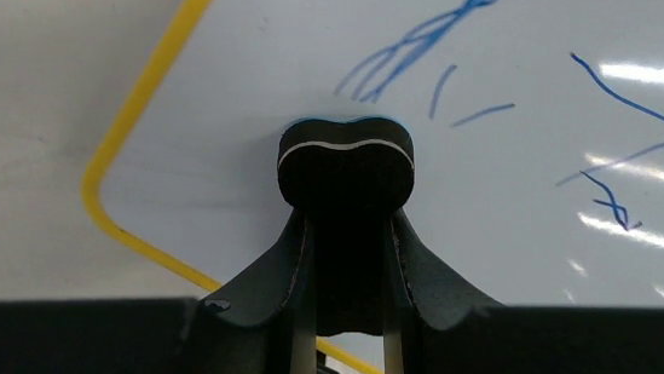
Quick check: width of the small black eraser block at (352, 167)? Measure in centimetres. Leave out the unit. 2.5
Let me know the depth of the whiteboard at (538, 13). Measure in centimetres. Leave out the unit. 12.4
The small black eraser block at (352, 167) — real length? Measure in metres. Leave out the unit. 0.037
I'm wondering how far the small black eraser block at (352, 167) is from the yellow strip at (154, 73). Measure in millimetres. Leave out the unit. 65
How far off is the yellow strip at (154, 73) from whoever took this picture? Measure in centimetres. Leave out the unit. 13.9
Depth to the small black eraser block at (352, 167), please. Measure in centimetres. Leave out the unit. 12.8
